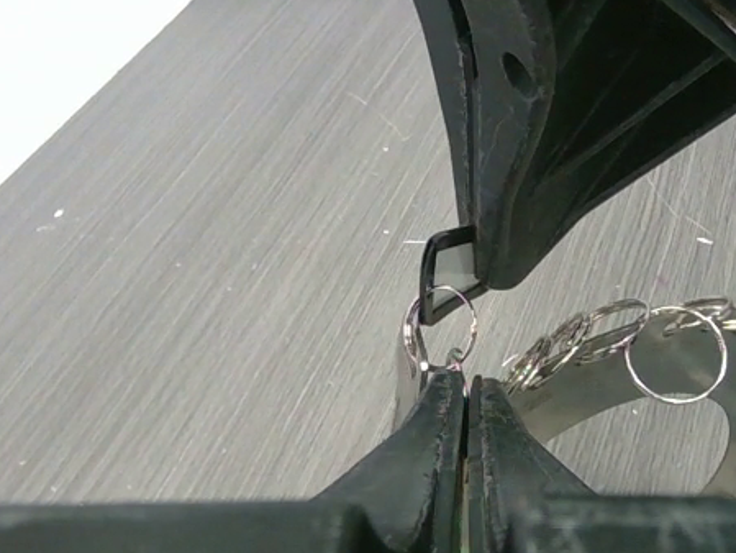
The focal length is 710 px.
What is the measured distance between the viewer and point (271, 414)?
39.3 cm

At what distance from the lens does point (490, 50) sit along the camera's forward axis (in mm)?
119

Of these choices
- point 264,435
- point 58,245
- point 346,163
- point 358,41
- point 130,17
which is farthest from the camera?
point 130,17

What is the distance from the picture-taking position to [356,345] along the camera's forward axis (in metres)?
0.404

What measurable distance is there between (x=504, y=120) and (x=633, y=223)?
28.8 cm

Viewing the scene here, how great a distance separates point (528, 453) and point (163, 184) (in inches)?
21.28

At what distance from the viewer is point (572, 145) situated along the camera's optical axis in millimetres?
145

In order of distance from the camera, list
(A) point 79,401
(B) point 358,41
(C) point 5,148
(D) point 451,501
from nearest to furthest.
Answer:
1. (D) point 451,501
2. (A) point 79,401
3. (B) point 358,41
4. (C) point 5,148

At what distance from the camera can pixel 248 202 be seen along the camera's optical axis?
53.5 centimetres

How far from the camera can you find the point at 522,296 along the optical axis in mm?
382

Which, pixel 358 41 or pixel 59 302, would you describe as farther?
pixel 358 41

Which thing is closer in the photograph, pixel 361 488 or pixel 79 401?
pixel 361 488

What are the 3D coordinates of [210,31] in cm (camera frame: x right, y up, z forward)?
(-15.7, 24.9, 76.6)

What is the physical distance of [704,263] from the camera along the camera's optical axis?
1.153ft

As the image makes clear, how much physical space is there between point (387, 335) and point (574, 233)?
122 millimetres

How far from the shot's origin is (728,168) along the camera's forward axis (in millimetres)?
389

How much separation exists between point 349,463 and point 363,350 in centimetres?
7.1

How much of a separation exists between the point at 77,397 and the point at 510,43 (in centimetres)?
41.5

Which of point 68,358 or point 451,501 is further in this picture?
point 68,358

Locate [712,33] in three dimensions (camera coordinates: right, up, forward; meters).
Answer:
(0.059, 0.042, 0.115)

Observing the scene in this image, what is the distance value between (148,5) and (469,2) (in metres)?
0.798

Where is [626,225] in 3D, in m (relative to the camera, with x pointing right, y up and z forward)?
(0.147, 0.029, 0.388)

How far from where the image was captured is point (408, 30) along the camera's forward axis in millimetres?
625
